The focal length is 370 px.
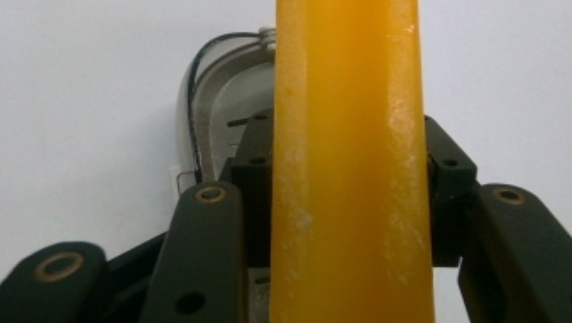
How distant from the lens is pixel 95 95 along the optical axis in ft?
0.562

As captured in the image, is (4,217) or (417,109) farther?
(4,217)

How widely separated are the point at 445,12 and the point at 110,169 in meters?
0.211

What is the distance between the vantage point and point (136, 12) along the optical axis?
18.1 centimetres

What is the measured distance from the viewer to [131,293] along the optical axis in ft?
0.225

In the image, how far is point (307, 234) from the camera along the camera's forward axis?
7.4 cm

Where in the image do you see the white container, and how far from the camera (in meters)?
(214, 104), 0.157 meters

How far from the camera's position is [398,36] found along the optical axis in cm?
7.6

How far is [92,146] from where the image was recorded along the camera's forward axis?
0.168 meters

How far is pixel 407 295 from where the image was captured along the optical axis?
0.232ft

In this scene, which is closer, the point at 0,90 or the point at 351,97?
the point at 351,97

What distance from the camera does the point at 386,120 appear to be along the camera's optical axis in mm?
74

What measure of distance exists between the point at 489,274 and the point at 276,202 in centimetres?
4.5

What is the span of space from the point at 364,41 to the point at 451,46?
172 mm

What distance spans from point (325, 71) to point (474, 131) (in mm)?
172

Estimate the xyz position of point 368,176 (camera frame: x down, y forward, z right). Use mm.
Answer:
(3, 74, 17)

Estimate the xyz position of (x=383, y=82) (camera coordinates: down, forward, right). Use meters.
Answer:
(-0.017, 0.075, 0.021)

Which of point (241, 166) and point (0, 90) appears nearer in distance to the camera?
point (241, 166)
